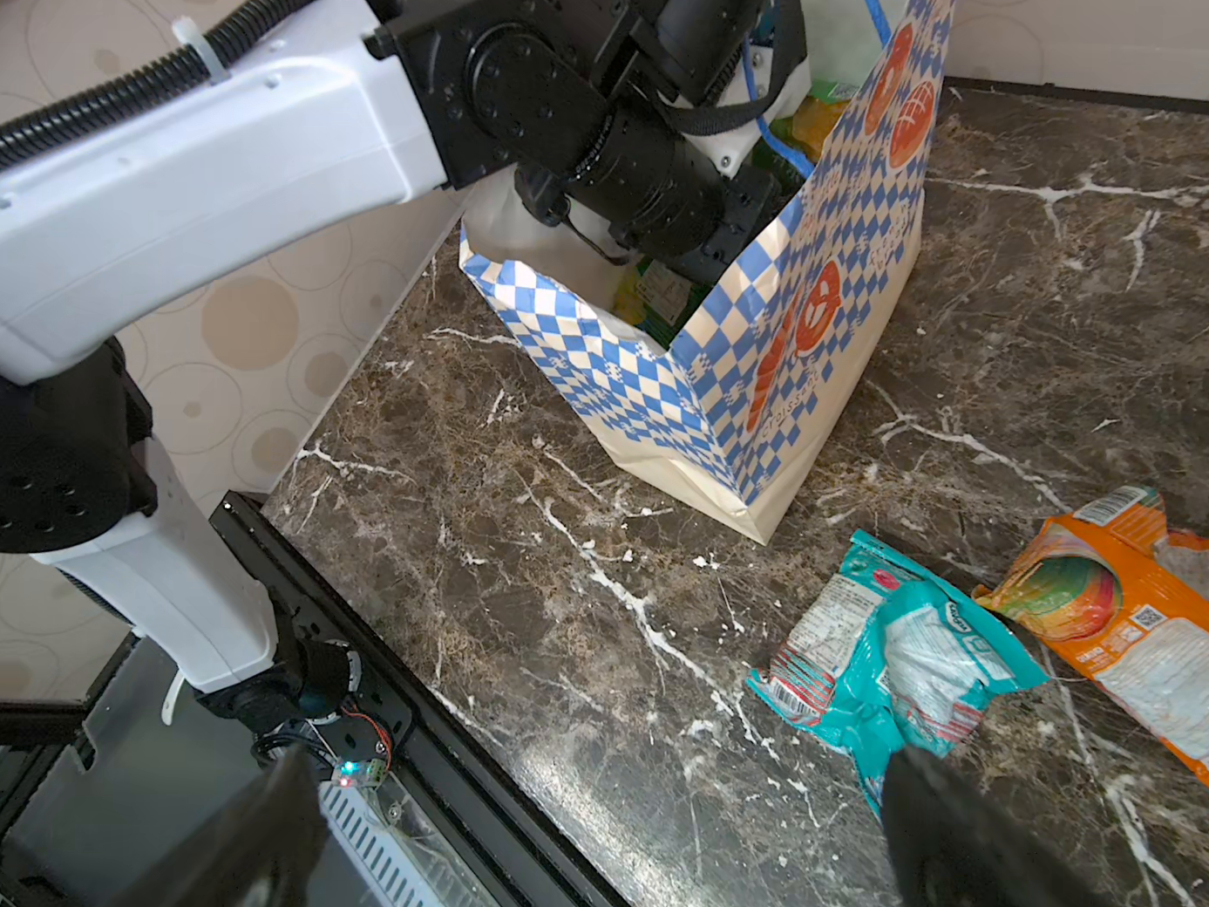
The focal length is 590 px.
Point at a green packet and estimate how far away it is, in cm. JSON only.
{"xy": [893, 663], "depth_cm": 36.8}
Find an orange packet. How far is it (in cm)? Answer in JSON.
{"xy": [1200, 626], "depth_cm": 30.8}
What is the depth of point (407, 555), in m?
0.593
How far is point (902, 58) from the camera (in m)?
0.278
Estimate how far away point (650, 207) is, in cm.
30.2
